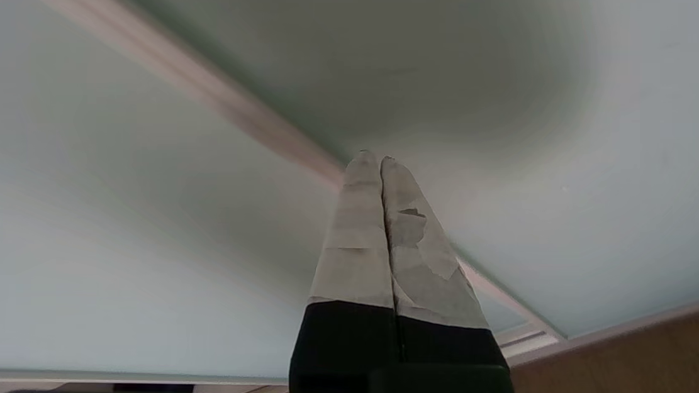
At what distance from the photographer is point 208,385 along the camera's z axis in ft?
1.791

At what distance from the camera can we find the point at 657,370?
0.675m

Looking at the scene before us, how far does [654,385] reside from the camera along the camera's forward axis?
0.669 m

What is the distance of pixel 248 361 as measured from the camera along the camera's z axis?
1.636 feet
